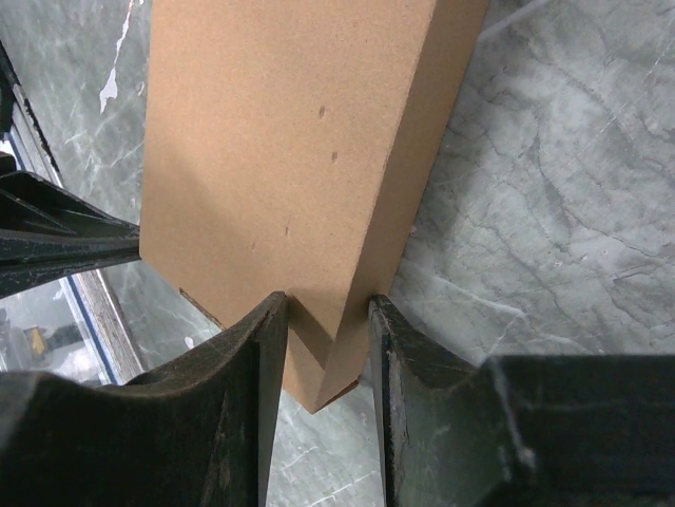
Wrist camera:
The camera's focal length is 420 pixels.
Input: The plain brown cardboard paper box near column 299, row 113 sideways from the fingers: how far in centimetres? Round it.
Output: The lateral offset of the plain brown cardboard paper box from the gripper fingertips is 1 cm to the left.
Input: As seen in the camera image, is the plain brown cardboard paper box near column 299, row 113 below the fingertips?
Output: No.
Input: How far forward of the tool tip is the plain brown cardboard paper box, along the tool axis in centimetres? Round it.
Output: The remaining forward travel before the fingers are even with the plain brown cardboard paper box is 3 cm.
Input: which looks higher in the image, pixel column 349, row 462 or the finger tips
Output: In the image, the finger tips appear higher than pixel column 349, row 462.
